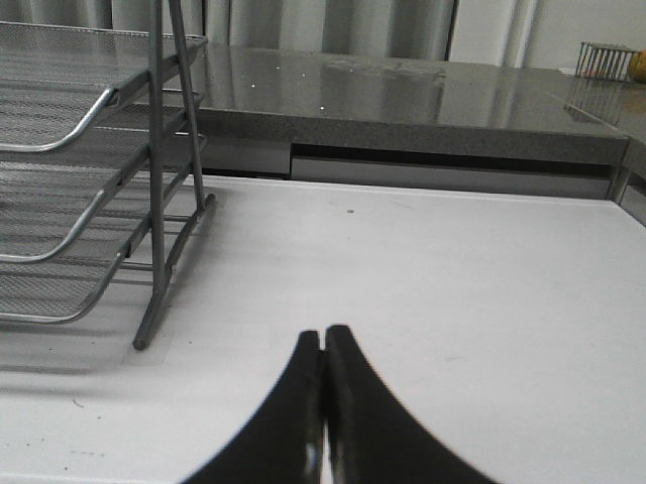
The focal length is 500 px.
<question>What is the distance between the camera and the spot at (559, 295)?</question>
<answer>I'd say 19.4 inches.</answer>
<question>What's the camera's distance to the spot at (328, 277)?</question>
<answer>The camera is 19.3 inches from the spot at (328, 277).</answer>
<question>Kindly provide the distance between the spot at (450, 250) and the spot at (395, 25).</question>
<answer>31.8 inches</answer>
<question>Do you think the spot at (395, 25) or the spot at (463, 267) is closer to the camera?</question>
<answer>The spot at (463, 267) is closer to the camera.</answer>
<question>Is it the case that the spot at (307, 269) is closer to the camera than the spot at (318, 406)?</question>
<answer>no</answer>
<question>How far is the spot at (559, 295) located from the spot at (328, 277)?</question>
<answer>It's about 9.0 inches.</answer>
